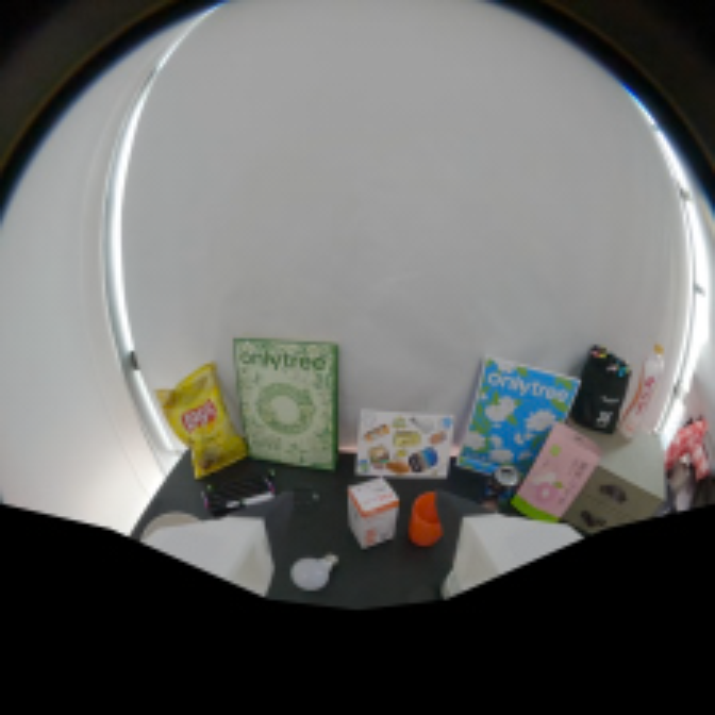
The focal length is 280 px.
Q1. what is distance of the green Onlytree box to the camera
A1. 535 millimetres

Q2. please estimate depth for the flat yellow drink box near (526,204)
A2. Flat yellow drink box not found

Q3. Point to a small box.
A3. (371,512)

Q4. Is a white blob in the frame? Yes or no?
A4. Yes

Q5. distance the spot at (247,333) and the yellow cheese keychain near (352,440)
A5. Can't see any yellow cheese keychain

